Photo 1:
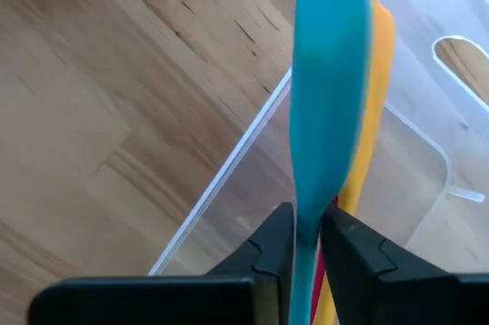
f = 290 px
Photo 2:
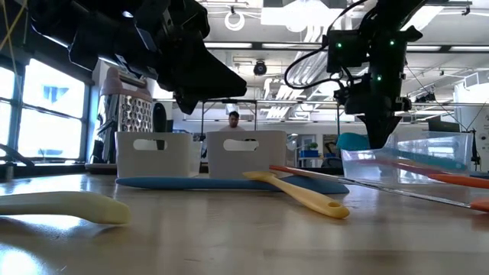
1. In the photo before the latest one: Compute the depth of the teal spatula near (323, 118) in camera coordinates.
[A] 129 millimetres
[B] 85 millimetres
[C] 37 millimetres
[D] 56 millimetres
[B] 85 millimetres
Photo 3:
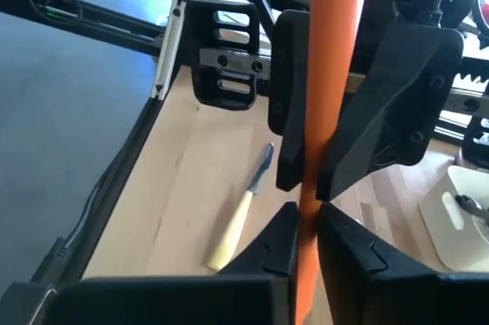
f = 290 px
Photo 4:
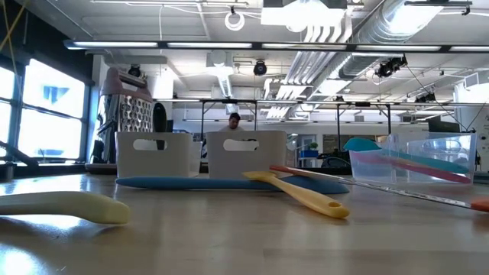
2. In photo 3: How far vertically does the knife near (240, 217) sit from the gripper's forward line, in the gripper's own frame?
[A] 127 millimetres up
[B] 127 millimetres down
[B] 127 millimetres down
